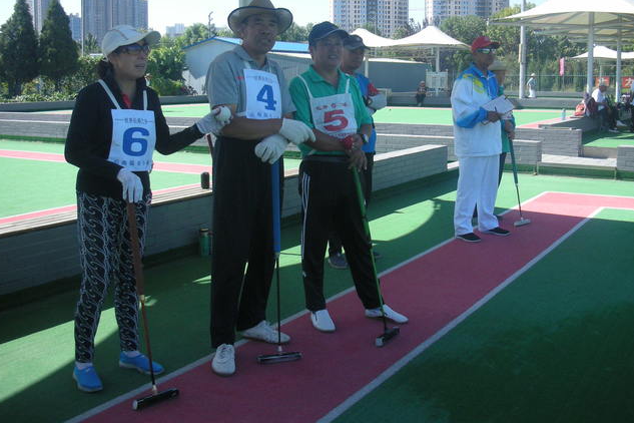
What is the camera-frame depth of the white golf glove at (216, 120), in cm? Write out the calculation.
Opposite edges: (201, 132), (230, 109)
Real size across the view ≈ 17.0 cm
Size in the image = √((230 − 201)² + (132 − 109)²) = 37 px
Focal length ≈ 710 px
Depth = focal length × real size / size in the image = 710 × 17.0 / 37 = 326.2 cm
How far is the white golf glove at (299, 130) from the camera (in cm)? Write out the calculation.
Opposite edges: (280, 128), (315, 139)
Real size across the view ≈ 17.5 cm
Size in the image = √((315 − 280)² + (139 − 128)²) = 37 px
Depth = focal length × real size / size in the image = 710 × 17.5 / 37 = 335.8 cm
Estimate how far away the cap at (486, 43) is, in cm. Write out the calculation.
Opposite edges: (470, 47), (499, 44)
Real size across the view ≈ 25.6 cm
Size in the image = √((499 − 470)² + (47 − 44)²) = 29 px
Depth = focal length × real size / size in the image = 710 × 25.6 / 29 = 626.8 cm
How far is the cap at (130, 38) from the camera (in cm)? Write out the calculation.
Opposite edges: (101, 48), (159, 32)
Real size across the view ≈ 25.7 cm
Size in the image = √((159 − 101)² + (48 − 32)²) = 60 px
Depth = focal length × real size / size in the image = 710 × 25.7 / 60 = 304.1 cm
